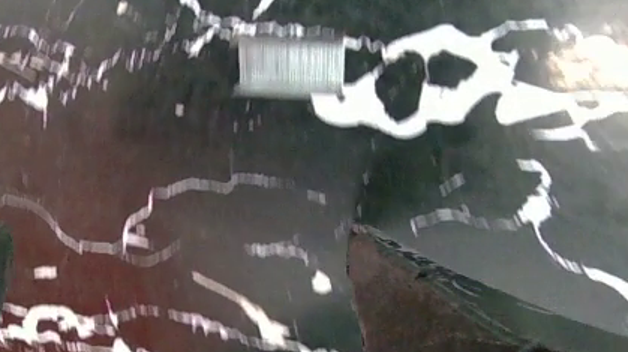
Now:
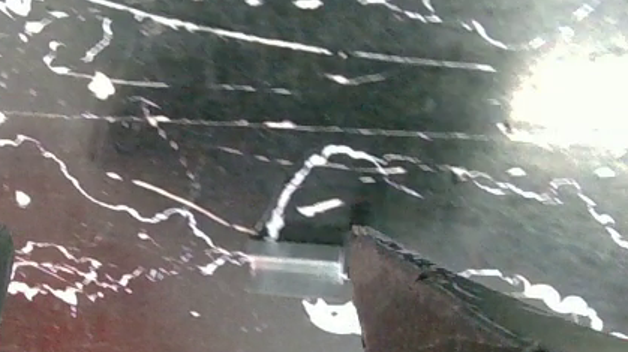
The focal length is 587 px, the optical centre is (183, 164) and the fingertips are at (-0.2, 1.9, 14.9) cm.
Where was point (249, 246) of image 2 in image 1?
[242, 10]
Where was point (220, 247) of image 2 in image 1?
[210, 14]
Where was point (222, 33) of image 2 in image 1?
out of view
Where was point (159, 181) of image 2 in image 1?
out of view
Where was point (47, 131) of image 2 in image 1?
out of view
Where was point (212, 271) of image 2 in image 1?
[198, 52]
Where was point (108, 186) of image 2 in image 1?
out of view
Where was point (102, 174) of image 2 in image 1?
out of view
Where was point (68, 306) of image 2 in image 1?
[38, 113]
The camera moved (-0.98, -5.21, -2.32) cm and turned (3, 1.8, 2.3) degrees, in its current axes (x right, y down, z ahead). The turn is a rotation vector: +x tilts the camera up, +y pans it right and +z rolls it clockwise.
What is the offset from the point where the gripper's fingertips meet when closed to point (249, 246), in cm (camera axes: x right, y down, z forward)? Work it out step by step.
In image 1: (242, 10)
Lens distortion: small
With the camera's turn undone = (242, 10) rotated by (-3, -1.8, -2.3) degrees = (217, 41)
Parallax in y = 41 - 246 = -205 px
Pixels from centre = 41 - 164 = -123 px
Depth = (focal length × move down - pixels from centre × move ahead) / parallax = (587 × (-5.21) - (-123) × (-2.32)) / (-205) = (-3058.27 - 285.36) / (-205) = -3343.63 / (-205) = 16.3 cm
Right of the camera = (x - centre x) × depth / focal length = (249 - 183) × 16.3 / 587 = 1.8 cm
Down from the camera = (y - centre y) × depth / focal length = (246 - 164) × 16.3 / 587 = 2.3 cm
Offset = (right, down, depth) - fingertips = (1.8, 2.3, 16.3) - (-0.2, 1.9, 14.9) = (2.0, 0.4, 1.4) cm
Between the fingers? maybe
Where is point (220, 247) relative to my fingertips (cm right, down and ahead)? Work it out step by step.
In image 1: (210, 14)
Lens distortion: small
With the camera's turn undone = (210, 14) rotated by (-3, -1.8, -2.3) degrees = (186, 46)
Parallax in y = 46 - 247 = -201 px
Pixels from centre = 46 - 164 = -118 px
Depth = (focal length × move down - pixels from centre × move ahead) / parallax = (587 × (-5.21) - (-118) × (-2.32)) / (-201) = (-3058.27 - 273.76) / (-201) = -3332.03 / (-201) = 16.6 cm
Right of the camera = (x - centre x) × depth / focal length = (220 - 183) × 16.6 / 587 = 1.0 cm
Down from the camera = (y - centre y) × depth / focal length = (247 - 164) × 16.6 / 587 = 2.3 cm
Offset = (right, down, depth) - fingertips = (1.0, 2.3, 16.6) - (-0.2, 1.9, 14.9) = (1.2, 0.4, 1.7) cm
Between the fingers? maybe
